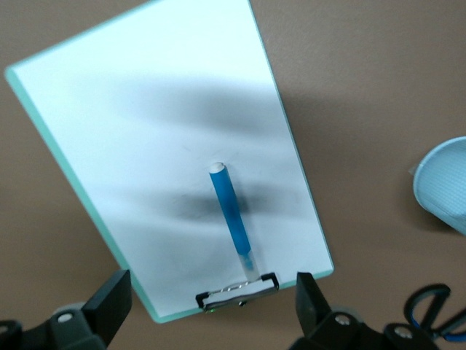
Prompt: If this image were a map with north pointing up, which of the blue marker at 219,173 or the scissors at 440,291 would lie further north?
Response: the blue marker

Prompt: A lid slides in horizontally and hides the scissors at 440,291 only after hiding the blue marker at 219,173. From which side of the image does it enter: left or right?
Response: left

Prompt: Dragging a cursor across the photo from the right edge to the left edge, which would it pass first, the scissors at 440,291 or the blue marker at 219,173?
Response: the scissors

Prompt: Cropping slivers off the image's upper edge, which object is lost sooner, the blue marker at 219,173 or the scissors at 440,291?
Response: the blue marker

